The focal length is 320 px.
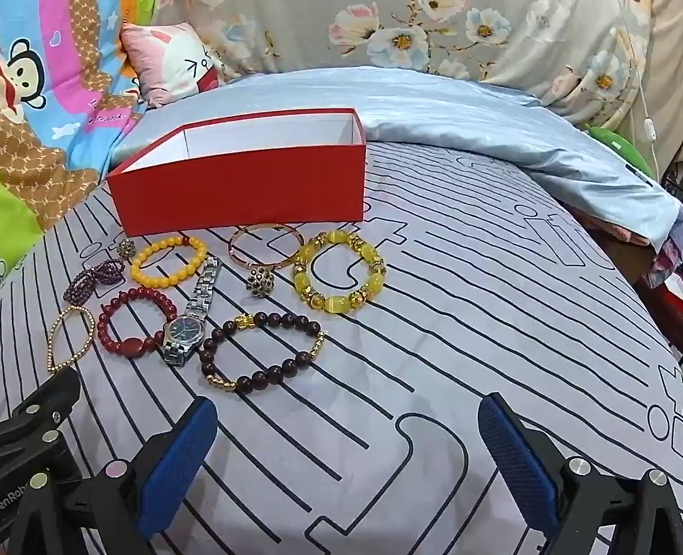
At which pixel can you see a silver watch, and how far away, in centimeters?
[187, 332], 16.8 centimeters

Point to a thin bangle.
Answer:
(266, 246)

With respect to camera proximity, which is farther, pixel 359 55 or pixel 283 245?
pixel 359 55

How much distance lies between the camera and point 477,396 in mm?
142

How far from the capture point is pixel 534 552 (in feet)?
0.257

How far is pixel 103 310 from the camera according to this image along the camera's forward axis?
0.184 meters

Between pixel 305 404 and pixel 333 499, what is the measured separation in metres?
0.048

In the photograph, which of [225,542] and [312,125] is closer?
[225,542]

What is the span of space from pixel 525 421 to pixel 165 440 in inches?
6.04

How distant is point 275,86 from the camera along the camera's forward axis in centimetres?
83.1

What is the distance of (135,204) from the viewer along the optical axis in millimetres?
243

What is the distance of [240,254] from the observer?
23.5cm

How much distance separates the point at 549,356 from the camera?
0.158m

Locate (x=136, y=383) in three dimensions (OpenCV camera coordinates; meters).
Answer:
(-0.116, 0.056, 0.148)

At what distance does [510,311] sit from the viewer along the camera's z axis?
7.32 inches

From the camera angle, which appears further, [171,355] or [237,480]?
[171,355]

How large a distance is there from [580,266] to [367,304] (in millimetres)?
194

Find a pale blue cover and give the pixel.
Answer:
[530,131]

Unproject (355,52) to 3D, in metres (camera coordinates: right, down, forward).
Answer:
(0.045, -0.840, 0.994)

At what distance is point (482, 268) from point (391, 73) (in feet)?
3.357
